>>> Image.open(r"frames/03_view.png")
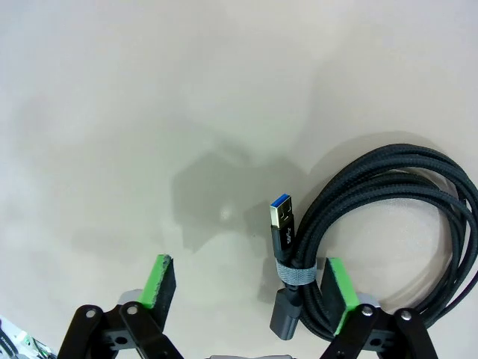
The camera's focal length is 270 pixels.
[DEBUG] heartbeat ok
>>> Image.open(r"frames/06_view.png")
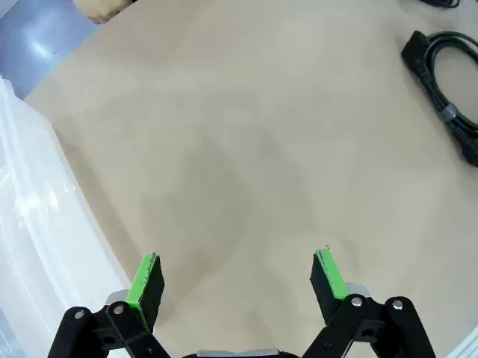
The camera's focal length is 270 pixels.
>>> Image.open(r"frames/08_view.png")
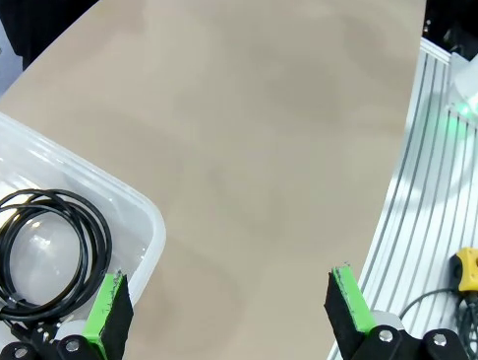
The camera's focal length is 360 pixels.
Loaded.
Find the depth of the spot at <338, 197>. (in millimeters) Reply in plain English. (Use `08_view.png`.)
Close to 470 millimetres.
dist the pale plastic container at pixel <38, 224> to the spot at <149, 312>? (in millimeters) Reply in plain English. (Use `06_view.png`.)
About 108 millimetres, straight-line.
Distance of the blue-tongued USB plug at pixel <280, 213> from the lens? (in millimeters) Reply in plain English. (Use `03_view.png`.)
Close to 125 millimetres.
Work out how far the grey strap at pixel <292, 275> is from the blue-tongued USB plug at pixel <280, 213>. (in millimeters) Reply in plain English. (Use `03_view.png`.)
It comes to 38 millimetres.
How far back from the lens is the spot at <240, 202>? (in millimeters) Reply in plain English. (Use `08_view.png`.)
About 452 millimetres.
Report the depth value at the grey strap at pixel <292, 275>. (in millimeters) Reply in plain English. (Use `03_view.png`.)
137 millimetres.
